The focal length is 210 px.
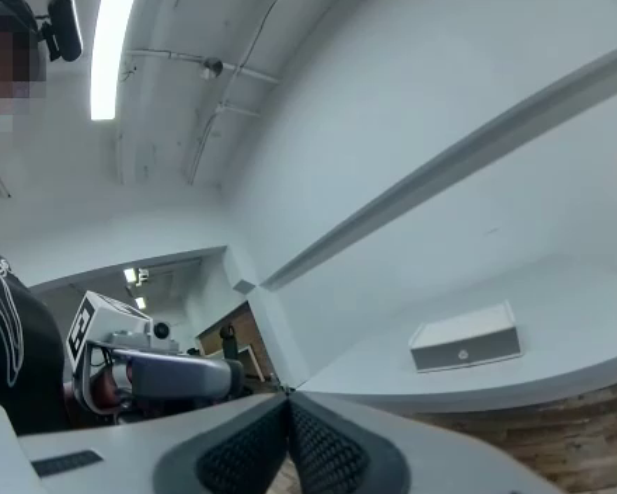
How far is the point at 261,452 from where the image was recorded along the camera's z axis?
0.209 feet

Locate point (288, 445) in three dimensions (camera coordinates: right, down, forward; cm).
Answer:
(-0.9, 10.4, 8.2)

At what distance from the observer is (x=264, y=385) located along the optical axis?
2970mm

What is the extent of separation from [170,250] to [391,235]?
7.640 ft

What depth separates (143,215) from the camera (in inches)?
85.92

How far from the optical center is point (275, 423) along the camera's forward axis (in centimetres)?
8.0

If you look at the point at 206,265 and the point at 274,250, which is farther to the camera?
the point at 206,265

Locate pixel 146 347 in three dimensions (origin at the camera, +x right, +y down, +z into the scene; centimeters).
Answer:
(-15.5, 9.1, 15.3)

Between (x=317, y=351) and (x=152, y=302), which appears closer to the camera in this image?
(x=317, y=351)

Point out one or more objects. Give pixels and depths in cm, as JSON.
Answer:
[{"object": "box", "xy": [466, 338], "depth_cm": 35.0}]

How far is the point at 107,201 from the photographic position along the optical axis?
195.4cm

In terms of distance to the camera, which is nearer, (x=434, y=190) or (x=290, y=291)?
(x=434, y=190)

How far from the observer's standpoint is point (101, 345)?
113mm

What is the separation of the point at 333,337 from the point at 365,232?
1.075 meters

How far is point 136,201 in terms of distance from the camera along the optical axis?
2186 mm

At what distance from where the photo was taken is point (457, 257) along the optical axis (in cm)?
112.2

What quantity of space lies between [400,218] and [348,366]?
104.8 centimetres

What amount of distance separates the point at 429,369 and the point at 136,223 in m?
2.929
